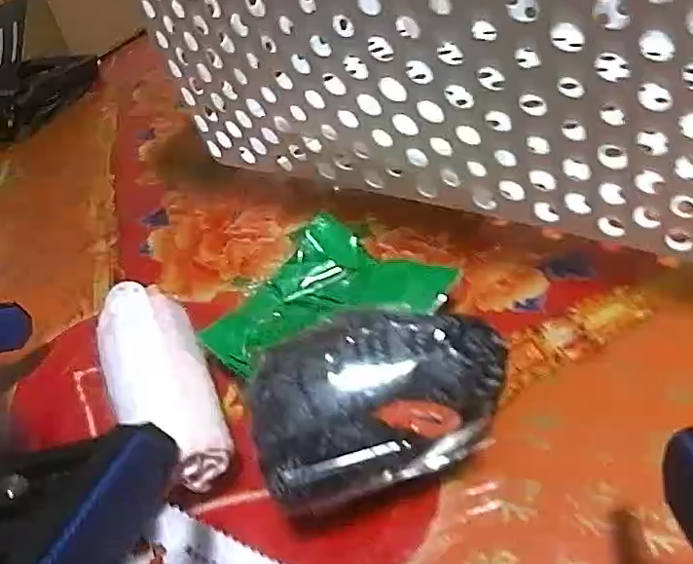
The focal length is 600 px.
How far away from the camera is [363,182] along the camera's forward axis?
239mm

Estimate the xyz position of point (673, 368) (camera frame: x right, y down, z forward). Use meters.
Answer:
(0.100, 0.028, 0.164)

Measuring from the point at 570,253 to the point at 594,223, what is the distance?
0.86 inches

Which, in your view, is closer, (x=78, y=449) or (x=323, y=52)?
(x=78, y=449)

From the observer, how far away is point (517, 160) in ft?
0.603

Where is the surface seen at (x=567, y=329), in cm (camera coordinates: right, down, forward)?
(7.2, 1.6, 18.6)

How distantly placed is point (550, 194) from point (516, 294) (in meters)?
0.037

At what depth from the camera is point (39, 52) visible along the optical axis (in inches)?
20.08

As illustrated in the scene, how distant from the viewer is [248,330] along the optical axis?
204 mm

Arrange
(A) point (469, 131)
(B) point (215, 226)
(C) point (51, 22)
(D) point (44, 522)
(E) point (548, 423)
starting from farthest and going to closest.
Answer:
(C) point (51, 22) > (B) point (215, 226) > (A) point (469, 131) > (E) point (548, 423) > (D) point (44, 522)

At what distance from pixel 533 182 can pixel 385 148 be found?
5.6 centimetres

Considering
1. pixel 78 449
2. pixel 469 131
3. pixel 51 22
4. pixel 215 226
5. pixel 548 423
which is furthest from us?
pixel 51 22

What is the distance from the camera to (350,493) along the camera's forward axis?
13.9cm

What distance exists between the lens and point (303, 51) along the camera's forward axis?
19.5 centimetres

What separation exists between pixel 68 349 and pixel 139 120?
0.669 feet

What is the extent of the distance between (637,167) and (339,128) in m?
0.108

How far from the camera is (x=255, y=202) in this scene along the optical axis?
0.276 metres

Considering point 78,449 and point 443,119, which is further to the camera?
point 443,119

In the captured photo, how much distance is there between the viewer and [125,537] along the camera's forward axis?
0.311 ft

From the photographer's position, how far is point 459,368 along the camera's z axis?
0.464 feet

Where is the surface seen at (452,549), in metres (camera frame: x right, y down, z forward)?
(0.026, 0.071, 0.145)

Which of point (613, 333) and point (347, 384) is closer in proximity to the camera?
point (347, 384)

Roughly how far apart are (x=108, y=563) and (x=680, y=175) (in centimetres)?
17.2
